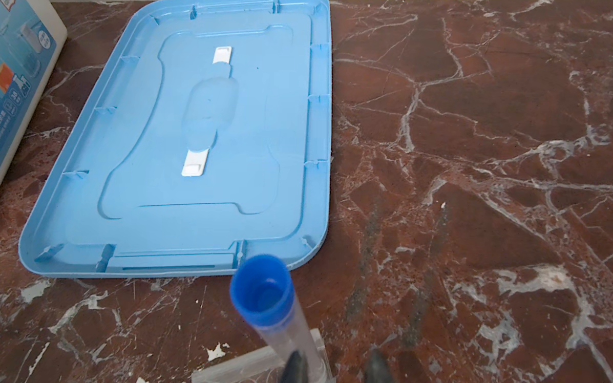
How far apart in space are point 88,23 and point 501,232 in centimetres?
54.3

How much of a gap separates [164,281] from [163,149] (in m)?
0.119

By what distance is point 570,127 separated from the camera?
292 millimetres

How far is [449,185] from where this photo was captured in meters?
0.282

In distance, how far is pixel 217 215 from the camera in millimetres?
292

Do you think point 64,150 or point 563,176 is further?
point 64,150

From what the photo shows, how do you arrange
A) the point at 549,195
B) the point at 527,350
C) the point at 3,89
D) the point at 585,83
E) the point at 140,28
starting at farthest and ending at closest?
the point at 140,28 > the point at 3,89 > the point at 585,83 > the point at 549,195 > the point at 527,350

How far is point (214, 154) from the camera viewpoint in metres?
0.324

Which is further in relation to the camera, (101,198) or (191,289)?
(101,198)

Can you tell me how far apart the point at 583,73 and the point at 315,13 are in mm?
295

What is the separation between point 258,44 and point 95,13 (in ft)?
0.849

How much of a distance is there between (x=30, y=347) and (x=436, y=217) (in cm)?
30.9

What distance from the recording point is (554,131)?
29.2 cm

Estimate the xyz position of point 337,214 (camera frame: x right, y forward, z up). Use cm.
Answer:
(2.6, 28.3, -1.7)

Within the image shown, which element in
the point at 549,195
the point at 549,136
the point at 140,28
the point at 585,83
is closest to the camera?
the point at 549,195

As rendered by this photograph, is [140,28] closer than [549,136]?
No

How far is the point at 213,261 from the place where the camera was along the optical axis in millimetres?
272

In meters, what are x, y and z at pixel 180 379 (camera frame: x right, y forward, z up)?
(-0.081, 0.242, -0.114)

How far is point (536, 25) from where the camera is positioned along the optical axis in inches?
14.19

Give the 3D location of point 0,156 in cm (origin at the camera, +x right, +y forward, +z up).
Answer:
(-28.1, 33.9, 3.2)

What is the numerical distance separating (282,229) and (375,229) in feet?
0.239

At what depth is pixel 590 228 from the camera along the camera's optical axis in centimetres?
24.8

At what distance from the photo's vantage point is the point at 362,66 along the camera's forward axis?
0.364 m
